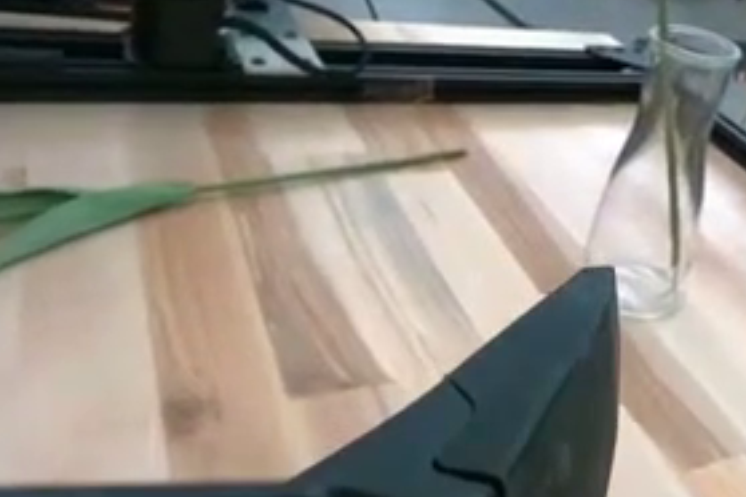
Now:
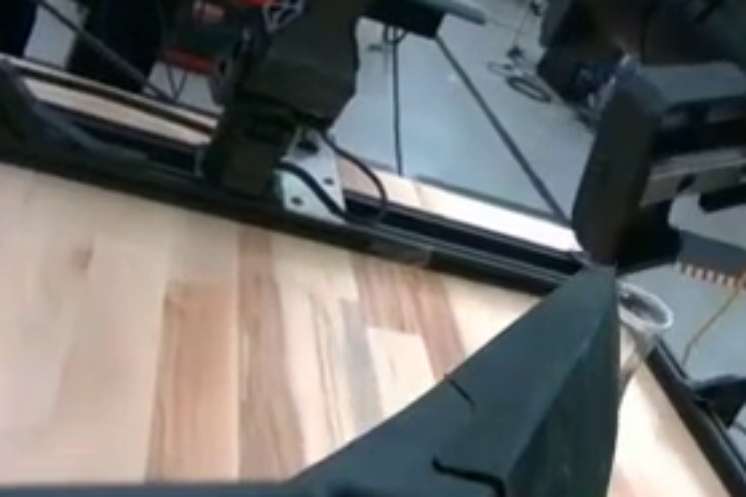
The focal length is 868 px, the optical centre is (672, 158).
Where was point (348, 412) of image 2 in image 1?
[391, 268]
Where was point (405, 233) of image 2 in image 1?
[398, 69]
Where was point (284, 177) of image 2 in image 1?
[235, 38]
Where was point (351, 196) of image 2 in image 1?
[323, 46]
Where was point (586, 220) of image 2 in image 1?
moved
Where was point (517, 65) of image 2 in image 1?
out of view
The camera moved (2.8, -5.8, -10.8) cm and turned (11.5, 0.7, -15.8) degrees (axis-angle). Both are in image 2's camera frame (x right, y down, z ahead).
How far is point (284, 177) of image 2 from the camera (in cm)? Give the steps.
Same point in image 1: (235, 38)
Lens distortion: small
Without the rotation = (235, 38) rotated by (-11.5, -0.7, 15.8) degrees = (256, 97)
Parallax in y = 97 - 177 = -80 px
Pixels from centre = 97 - 158 = -61 px
Depth = (focal length * move down - pixels from centre * move ahead) / parallax = (868 * (-5.8) - (-61) * (-10.8)) / (-80) = (-5034.4 - 658.8) / (-80) = -5693.2 / (-80) = 71.2 cm
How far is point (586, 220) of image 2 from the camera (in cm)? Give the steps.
Same point in image 1: it moved, so can't triangulate
Depth: about 21.9 cm
